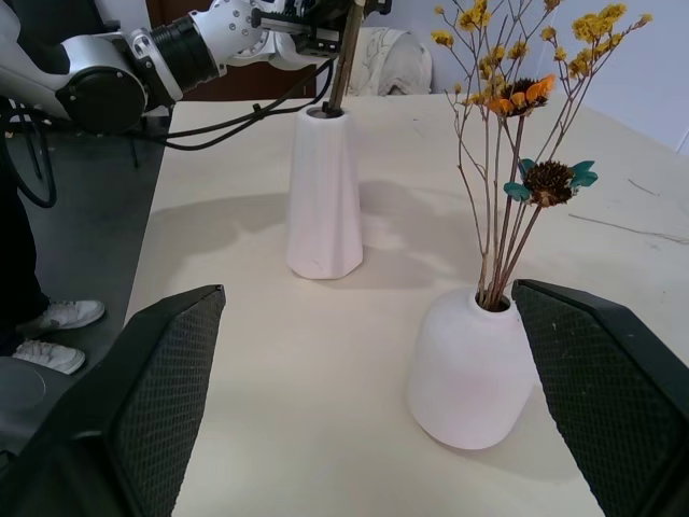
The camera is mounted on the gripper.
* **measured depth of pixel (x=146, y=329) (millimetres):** 71
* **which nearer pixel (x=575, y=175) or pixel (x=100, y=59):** pixel (x=575, y=175)
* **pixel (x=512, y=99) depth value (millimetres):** 210
